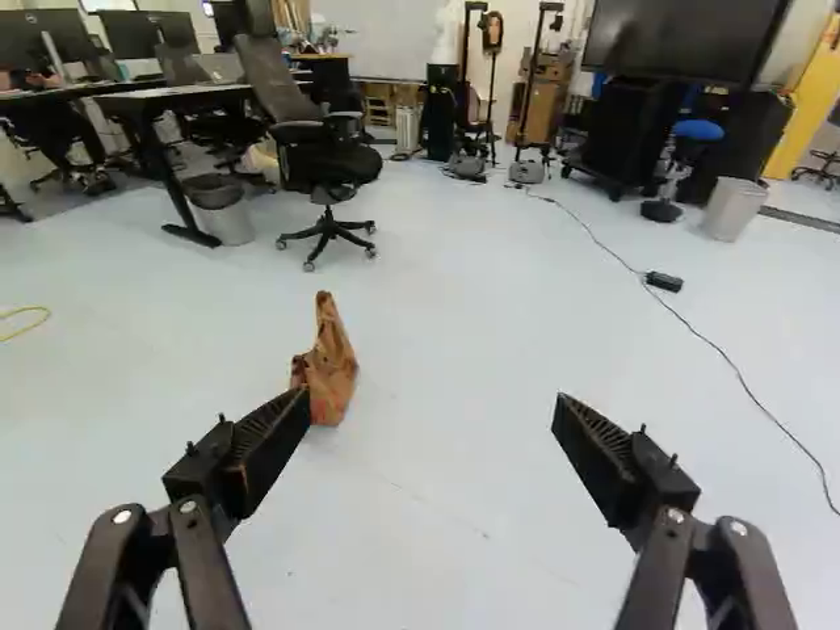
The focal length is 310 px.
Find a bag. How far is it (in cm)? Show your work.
Location: (330, 369)
Edge pixels: (314, 424), (335, 301)
Apparent size = sqrt((335 - 314)^2 + (424 - 301)^2) = 125 px
Physical size: about 44.5 cm
Depth = focal length * physical size / apparent size = 310 * 44.5 / 125 = 110.4 cm
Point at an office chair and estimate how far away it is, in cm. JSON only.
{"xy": [326, 163], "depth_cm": 164.3}
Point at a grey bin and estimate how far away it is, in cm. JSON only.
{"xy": [221, 211], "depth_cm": 196.8}
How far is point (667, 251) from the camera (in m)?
2.19
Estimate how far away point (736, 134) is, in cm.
235.1
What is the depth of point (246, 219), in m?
2.10
